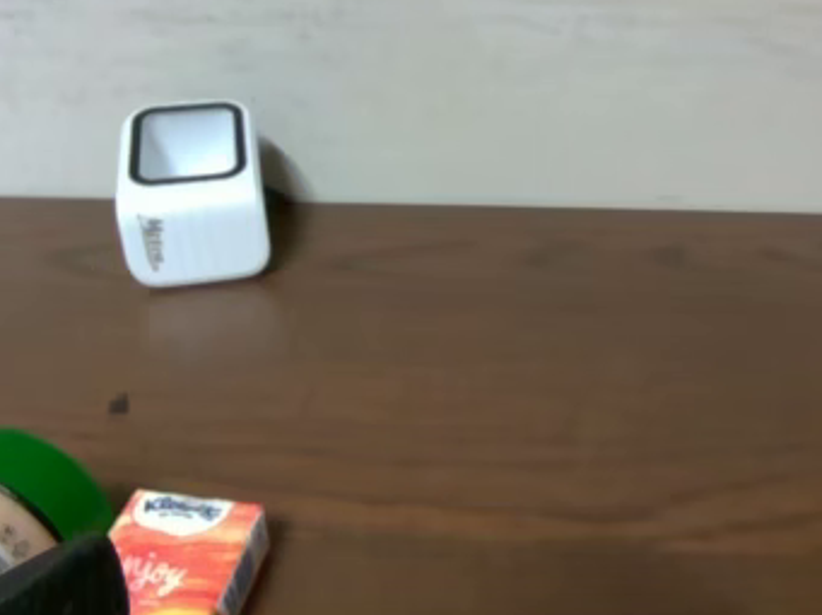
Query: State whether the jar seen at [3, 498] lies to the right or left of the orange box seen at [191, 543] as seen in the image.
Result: Left
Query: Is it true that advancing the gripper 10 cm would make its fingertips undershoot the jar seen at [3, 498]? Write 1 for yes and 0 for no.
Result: 1
